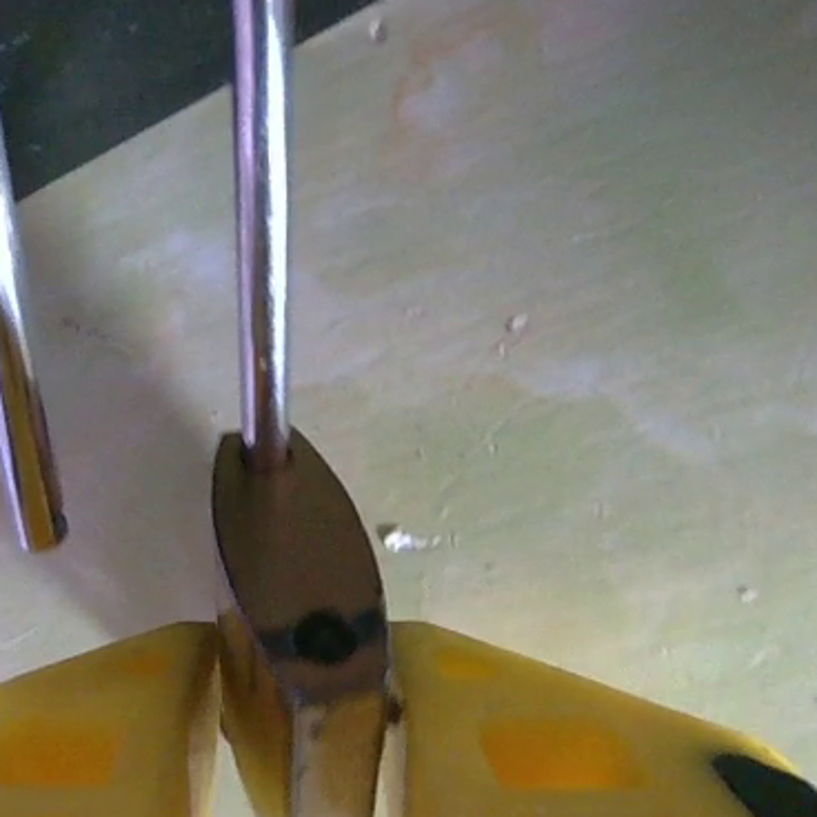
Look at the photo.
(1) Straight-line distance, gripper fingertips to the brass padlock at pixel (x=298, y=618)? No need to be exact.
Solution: 0.03 meters
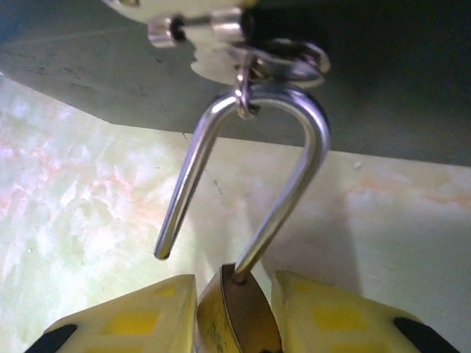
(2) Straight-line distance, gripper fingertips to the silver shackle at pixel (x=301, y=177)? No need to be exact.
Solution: 0.05 meters
